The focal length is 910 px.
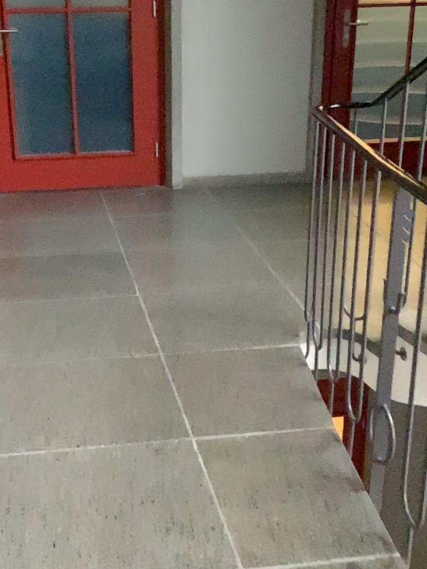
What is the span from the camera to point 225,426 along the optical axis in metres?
2.96

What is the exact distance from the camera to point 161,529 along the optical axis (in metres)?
2.42

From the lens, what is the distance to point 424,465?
2.18 metres

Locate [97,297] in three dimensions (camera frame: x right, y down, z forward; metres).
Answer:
(-0.52, 0.06, 4.06)

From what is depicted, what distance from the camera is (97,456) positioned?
276 cm

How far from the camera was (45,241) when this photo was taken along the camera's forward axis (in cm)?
486

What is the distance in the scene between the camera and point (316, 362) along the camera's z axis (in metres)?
3.24

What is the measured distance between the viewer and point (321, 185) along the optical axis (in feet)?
10.5

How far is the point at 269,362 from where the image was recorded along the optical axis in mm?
3446

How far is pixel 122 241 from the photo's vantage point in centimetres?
489
